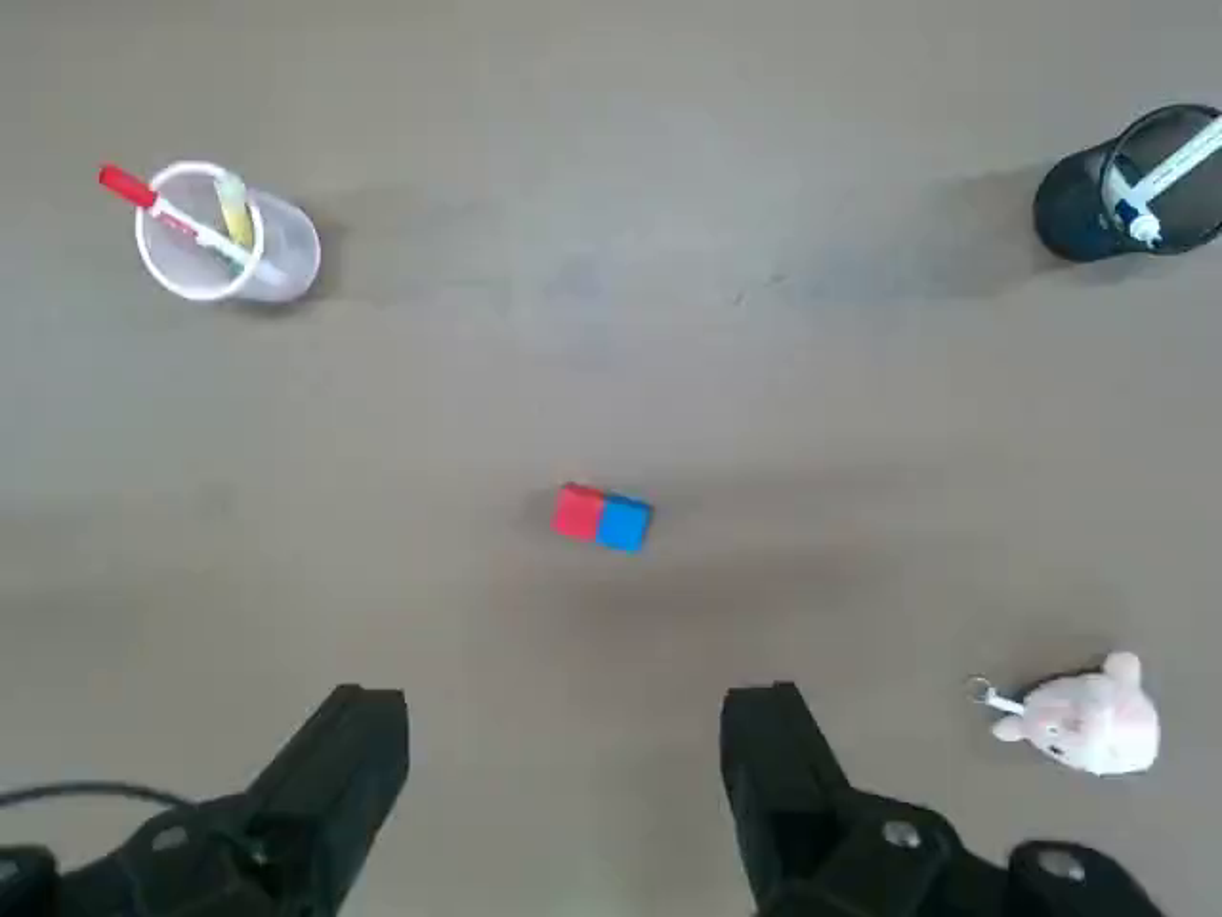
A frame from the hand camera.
estimated width of the blue magnetic block located at x=625, y=516 = 3.7 cm
the red magnetic block located at x=579, y=505 distance from viewpoint = 57.6 cm
the red magnetic block located at x=579, y=505 ↔ the blue magnetic block located at x=625, y=516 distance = 3.7 cm
camera-to-blue magnetic block located at x=625, y=516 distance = 57.6 cm
